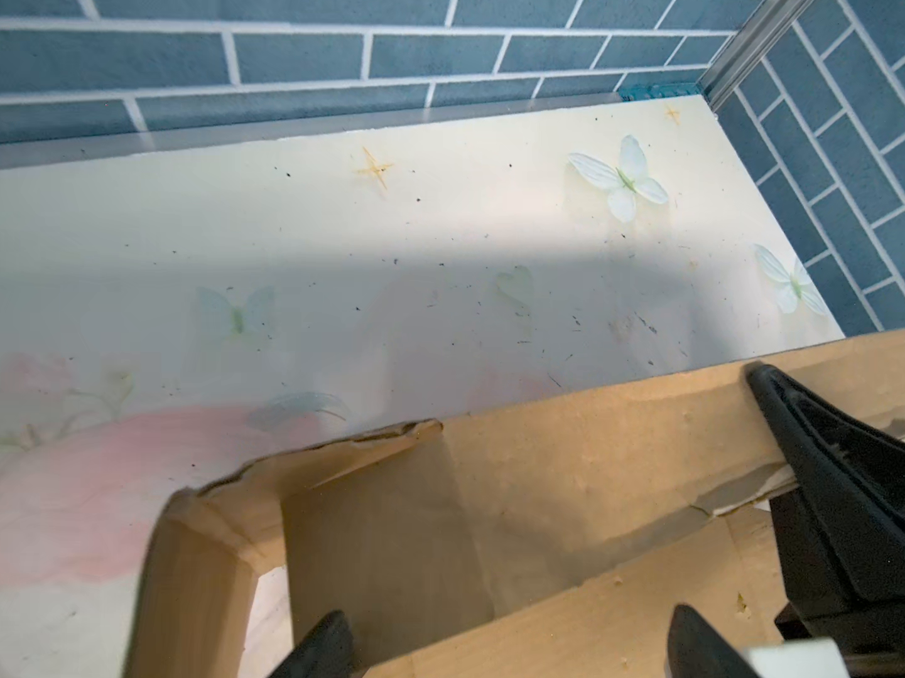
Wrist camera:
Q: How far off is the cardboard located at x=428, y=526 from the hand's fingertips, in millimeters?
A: 29
